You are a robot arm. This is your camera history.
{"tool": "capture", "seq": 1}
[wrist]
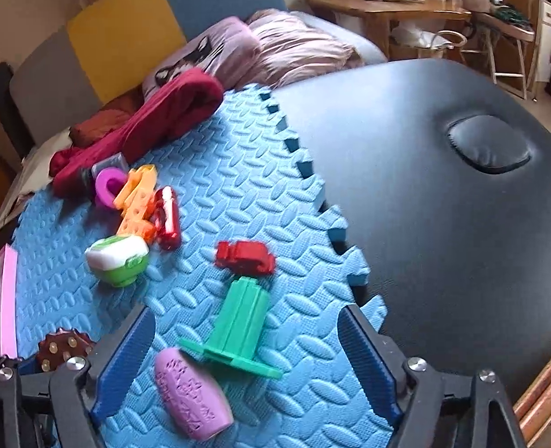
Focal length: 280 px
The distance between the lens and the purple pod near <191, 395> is 14.7 cm.
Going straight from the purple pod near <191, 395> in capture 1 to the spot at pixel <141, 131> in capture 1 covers 34.0 cm.
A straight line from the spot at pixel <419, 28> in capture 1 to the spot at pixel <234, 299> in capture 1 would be 112.1 cm long.
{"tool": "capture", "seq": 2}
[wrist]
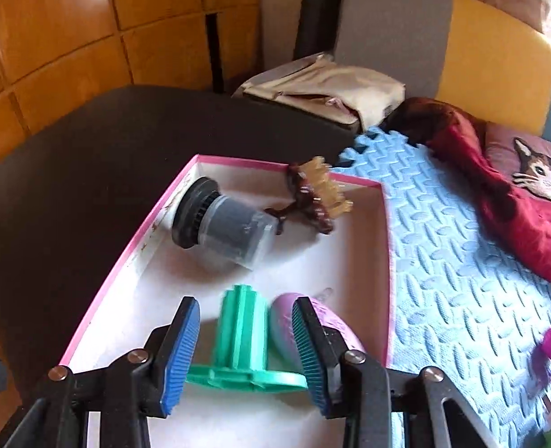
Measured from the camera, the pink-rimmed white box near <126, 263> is 18.6 cm away.
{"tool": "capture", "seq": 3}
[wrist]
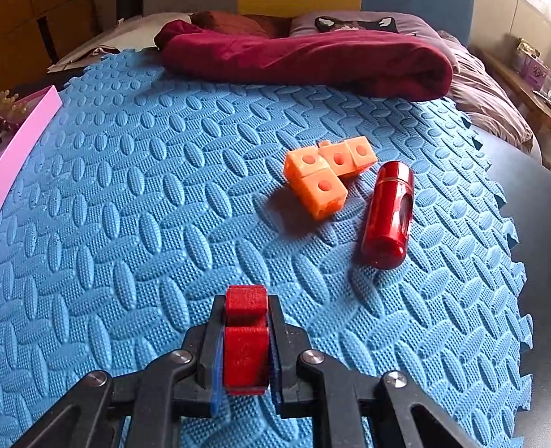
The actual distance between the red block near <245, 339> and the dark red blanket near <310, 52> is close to 25.7 cm.
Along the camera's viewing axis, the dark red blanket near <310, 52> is 23.3 cm out.
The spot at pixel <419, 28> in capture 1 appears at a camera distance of 73.4 cm.
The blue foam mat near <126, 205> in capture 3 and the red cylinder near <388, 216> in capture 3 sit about 16.1 cm from each other.
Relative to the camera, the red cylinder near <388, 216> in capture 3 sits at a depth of 14.1 cm.
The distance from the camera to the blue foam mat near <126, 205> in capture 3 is 16.1 cm.
